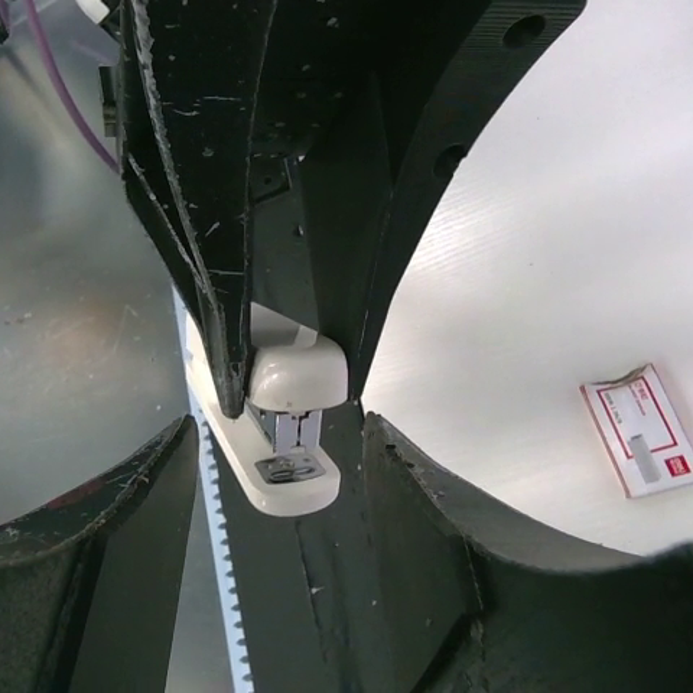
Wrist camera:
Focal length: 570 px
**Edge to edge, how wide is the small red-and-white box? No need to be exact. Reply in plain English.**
About 0.04 meters.

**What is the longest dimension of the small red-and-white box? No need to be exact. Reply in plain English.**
Around 0.07 meters long.

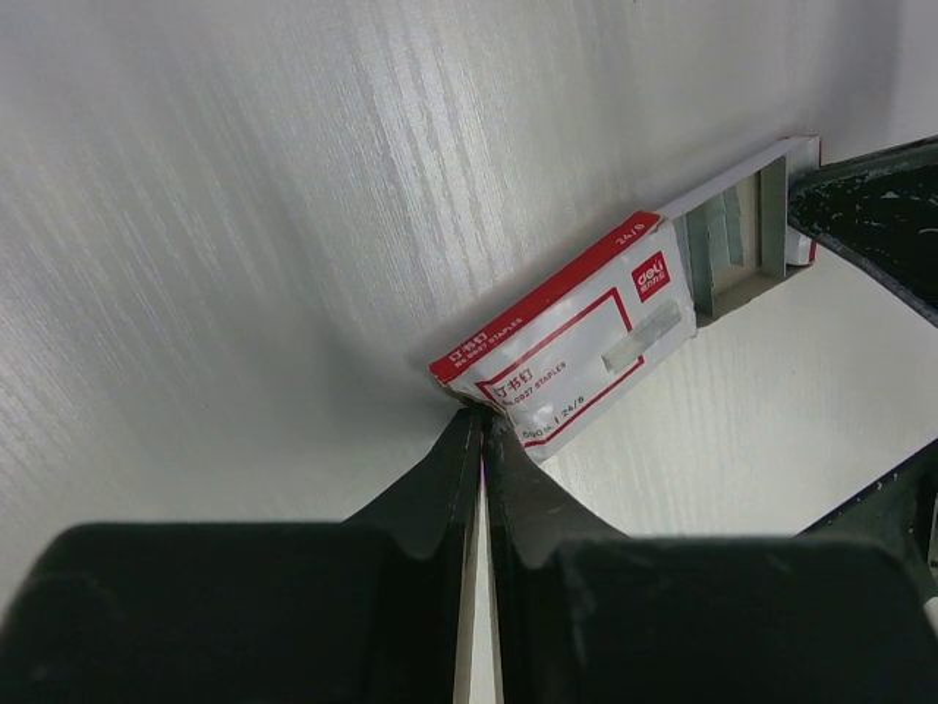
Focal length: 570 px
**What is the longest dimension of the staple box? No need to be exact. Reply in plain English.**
Around 0.06 meters long.

